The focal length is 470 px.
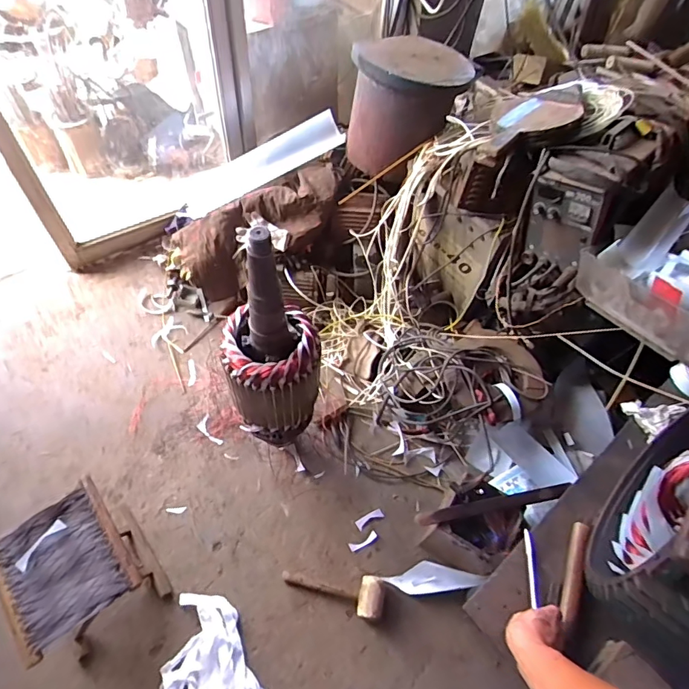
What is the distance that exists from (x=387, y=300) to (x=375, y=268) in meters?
0.125

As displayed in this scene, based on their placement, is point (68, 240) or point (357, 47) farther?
point (68, 240)

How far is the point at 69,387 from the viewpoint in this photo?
160.9 centimetres

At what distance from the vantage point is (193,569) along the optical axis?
133.4cm

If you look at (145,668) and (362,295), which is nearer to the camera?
(145,668)

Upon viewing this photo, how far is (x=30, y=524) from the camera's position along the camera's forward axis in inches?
44.31

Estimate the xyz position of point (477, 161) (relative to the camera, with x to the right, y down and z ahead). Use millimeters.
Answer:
(361, -499, 1282)

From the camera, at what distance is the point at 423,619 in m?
1.281

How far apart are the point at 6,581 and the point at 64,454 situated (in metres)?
0.493

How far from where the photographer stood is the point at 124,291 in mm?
1831

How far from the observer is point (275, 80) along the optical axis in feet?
5.863

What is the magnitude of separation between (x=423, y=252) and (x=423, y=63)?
1.988ft

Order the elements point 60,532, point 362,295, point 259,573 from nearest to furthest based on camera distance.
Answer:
point 60,532 < point 259,573 < point 362,295

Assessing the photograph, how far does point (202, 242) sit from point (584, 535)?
4.675ft

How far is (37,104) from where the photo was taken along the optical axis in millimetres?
2081

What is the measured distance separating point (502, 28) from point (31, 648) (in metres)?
2.921

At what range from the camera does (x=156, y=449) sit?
150.9cm

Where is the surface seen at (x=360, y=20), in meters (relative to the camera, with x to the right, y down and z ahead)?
(0.069, -1.400, 2.034)

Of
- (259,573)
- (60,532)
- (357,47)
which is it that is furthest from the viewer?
(357,47)

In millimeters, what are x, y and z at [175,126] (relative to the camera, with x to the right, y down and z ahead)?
(-819, -1056, 2285)

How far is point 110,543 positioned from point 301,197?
1.185 metres

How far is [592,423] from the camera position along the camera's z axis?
1408 millimetres

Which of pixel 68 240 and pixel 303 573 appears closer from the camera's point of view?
pixel 303 573
